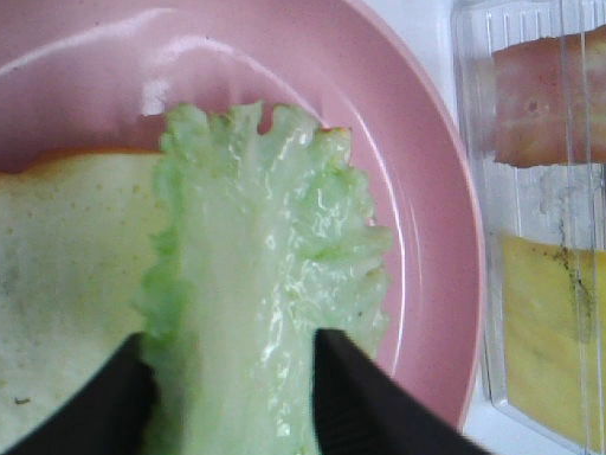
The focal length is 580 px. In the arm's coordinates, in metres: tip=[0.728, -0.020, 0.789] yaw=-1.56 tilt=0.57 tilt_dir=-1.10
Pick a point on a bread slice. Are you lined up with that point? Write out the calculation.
Bread slice: pixel (0, 283)
Spot straight below the gripper: (232, 372)
Error right in the image ~ -0.039 m
Error up in the image ~ 0.015 m
Image right, in the arm's axes = (cos(yaw), sin(yaw)) = (cos(-1.56), sin(-1.56)) = (0.011, -1.000)
Image up, in the arm's axes = (-sin(yaw), cos(yaw)) = (1.000, 0.011)
Move = error right * image right + error up * image up = -0.039 * (0.011, -1.000) + 0.015 * (1.000, 0.011) = (0.015, 0.039) m
Target = tip + move = (0.728, -0.020) + (0.015, 0.039) = (0.743, 0.019) m
Distance to move = sqrt(0.015**2 + 0.039**2) = 0.042 m
Lined up (within 0.02 m)? 0.042 >= 0.02, so no
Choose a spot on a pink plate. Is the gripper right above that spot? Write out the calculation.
Pink plate: pixel (13, 62)
Spot straight below the gripper: (232, 372)
Error right in the image ~ -0.031 m
Error up in the image ~ 0.064 m
Image right, in the arm's axes = (cos(yaw), sin(yaw)) = (cos(-1.56), sin(-1.56)) = (0.011, -1.000)
Image up, in the arm's axes = (-sin(yaw), cos(yaw)) = (1.000, 0.011)
Move = error right * image right + error up * image up = -0.031 * (0.011, -1.000) + 0.064 * (1.000, 0.011) = (0.064, 0.032) m
Target = tip + move = (0.728, -0.020) + (0.064, 0.032) = (0.792, 0.012) m
Distance to move = sqrt(0.064**2 + 0.032**2) = 0.072 m
Lined up (within 0.02 m)? 0.072 >= 0.02, so no
